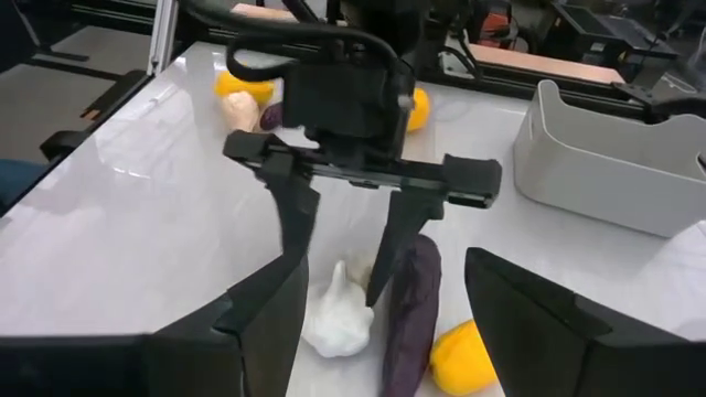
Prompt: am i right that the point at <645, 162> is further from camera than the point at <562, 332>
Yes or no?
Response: Yes.

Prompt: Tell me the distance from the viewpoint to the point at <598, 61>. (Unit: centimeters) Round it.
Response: 180cm.

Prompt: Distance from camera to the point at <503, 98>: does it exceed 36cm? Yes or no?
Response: Yes.

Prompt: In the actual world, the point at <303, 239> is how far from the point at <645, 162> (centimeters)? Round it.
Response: 47cm.

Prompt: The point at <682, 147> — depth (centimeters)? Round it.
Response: 42cm.

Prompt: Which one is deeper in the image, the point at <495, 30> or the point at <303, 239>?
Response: The point at <495, 30>.

